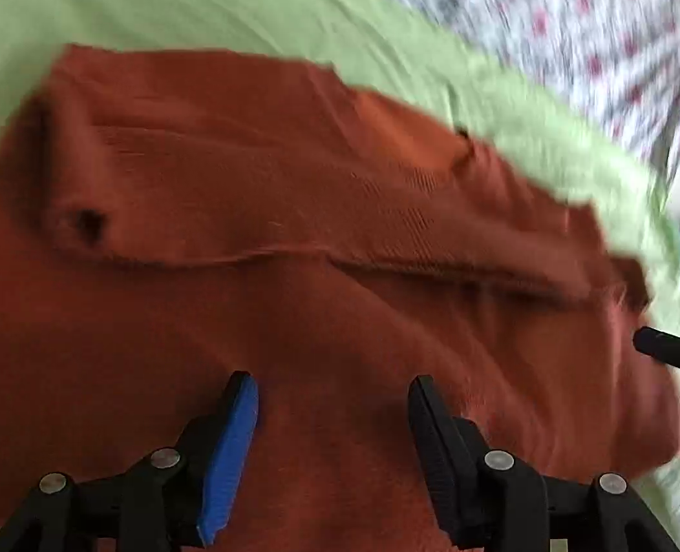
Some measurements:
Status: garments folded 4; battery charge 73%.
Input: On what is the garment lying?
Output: On a light green cloth.
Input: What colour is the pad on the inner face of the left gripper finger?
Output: The pad on the inner face of the left gripper finger is blue.
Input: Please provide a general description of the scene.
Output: A knit garment in a reddish-brown shade lies partly folded over itself on a pale green fabric. A white fabric with a small reddish pattern is visible in the upper right corner. Two dark gripper fingers extend into view from the bottom of the image.
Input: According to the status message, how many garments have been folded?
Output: 4 garments.
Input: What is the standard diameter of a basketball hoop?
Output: A standard basketball hoop has an inner diameter of 18 inches, or about 46 centimetres.
Input: Estimate the distance between the camera and the rust-orange knit garment at (x=276, y=261).
Output: 5.8 inches.
